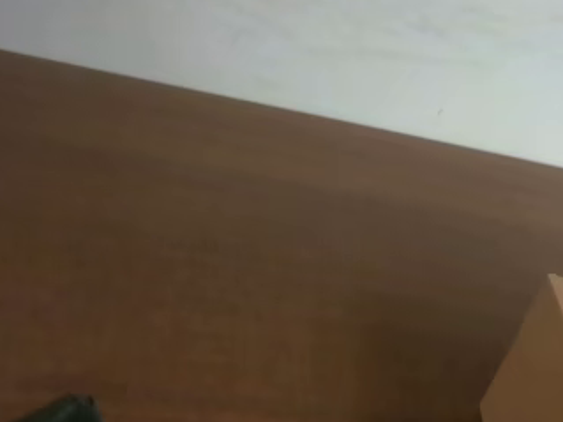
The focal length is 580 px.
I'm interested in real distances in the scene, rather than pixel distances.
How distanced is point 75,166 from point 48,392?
0.212 meters

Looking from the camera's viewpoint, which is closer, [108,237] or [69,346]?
[69,346]

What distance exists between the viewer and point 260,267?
15.59 inches

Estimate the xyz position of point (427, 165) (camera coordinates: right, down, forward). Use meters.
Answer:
(0.149, -0.047, 0.569)

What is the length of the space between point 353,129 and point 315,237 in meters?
0.212

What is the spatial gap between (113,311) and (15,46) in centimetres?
38.9

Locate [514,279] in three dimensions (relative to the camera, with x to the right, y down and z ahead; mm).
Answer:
(182, 54, 426)

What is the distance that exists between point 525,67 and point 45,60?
1.594 feet

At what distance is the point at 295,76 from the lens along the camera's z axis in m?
0.602

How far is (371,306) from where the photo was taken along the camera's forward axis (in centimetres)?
37.8

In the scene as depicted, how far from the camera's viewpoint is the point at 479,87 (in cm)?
58.3

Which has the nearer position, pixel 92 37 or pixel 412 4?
pixel 412 4

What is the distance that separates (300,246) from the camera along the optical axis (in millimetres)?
421

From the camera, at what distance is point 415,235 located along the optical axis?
455mm

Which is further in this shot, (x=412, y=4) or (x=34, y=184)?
(x=412, y=4)

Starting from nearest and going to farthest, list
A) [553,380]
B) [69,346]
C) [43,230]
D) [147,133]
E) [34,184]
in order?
[553,380] < [69,346] < [43,230] < [34,184] < [147,133]

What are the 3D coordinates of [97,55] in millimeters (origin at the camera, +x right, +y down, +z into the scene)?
(-179, -155, 614)

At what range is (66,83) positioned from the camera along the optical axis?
0.582m

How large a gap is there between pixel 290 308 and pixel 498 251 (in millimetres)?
196

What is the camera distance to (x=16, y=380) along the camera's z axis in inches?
11.77

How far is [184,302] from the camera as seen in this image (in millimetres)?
357

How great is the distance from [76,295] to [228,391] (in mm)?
109

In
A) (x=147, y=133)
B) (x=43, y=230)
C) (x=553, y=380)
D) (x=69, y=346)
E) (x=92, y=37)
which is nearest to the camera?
(x=553, y=380)
